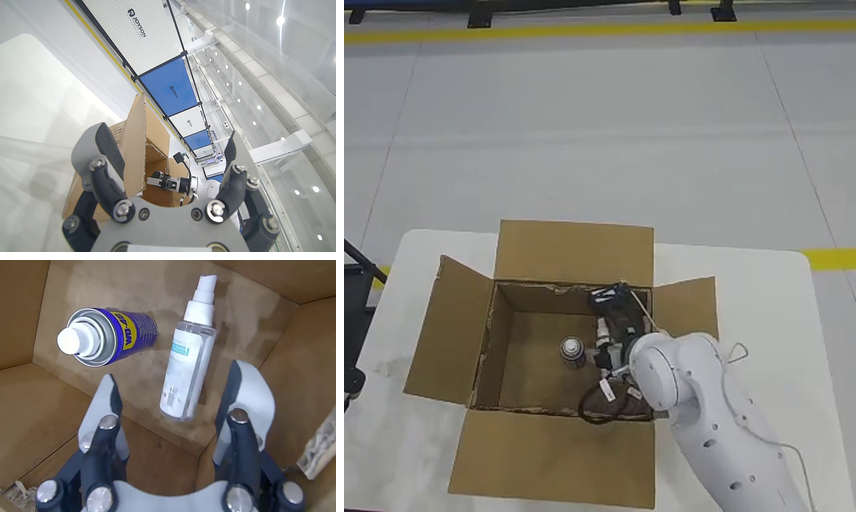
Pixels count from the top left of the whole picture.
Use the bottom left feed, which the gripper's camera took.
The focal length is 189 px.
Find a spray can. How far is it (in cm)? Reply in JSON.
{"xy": [106, 335], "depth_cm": 13.3}
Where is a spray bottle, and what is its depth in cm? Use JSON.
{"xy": [188, 355], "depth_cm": 16.9}
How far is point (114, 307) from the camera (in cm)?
23.4
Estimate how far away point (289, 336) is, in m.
0.181
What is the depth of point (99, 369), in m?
0.260
